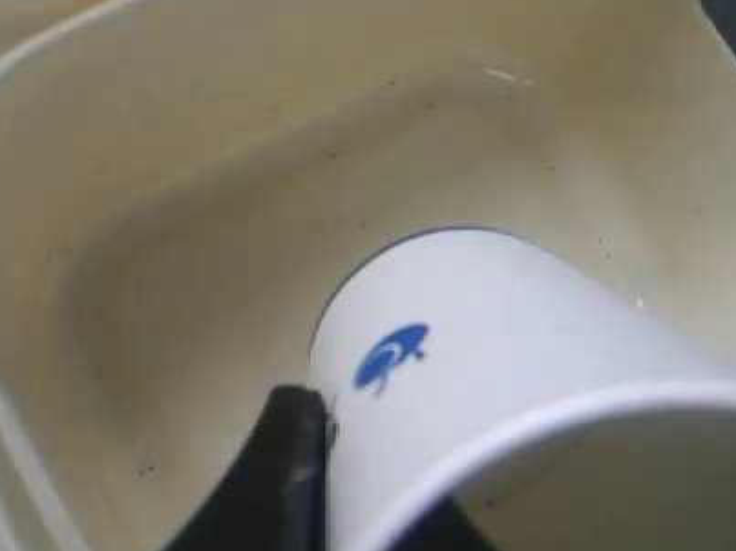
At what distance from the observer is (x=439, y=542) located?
0.269 ft

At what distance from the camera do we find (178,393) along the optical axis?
313 millimetres

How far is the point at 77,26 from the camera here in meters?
0.181

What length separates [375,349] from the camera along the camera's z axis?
11.7cm

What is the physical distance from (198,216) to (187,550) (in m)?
0.253

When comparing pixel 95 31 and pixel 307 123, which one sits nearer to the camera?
pixel 95 31

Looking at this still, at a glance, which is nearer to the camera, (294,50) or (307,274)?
(294,50)

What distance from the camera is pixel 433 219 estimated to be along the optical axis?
34.7cm

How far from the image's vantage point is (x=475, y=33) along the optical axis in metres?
0.339

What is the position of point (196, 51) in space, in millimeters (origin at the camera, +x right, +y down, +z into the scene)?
(-44, -57, 225)

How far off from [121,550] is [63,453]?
0.122ft

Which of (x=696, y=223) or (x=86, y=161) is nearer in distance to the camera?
(x=86, y=161)

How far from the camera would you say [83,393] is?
0.305m

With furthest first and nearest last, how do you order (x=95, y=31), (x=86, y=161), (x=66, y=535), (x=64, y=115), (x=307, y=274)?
(x=307, y=274) > (x=66, y=535) > (x=86, y=161) > (x=64, y=115) > (x=95, y=31)

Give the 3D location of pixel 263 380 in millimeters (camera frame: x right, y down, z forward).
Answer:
(-37, 37, 321)

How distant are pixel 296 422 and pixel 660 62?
0.246 m

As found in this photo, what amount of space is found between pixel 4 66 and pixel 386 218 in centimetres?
18.5

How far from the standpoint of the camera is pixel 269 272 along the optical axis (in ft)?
1.073

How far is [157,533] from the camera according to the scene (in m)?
0.305

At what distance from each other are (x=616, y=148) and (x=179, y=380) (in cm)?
18.6

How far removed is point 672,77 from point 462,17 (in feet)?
0.245

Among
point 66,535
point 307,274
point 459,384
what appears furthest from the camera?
point 307,274

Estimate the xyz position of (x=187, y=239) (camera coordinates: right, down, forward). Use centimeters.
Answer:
(-6.5, -1.3, 32.1)
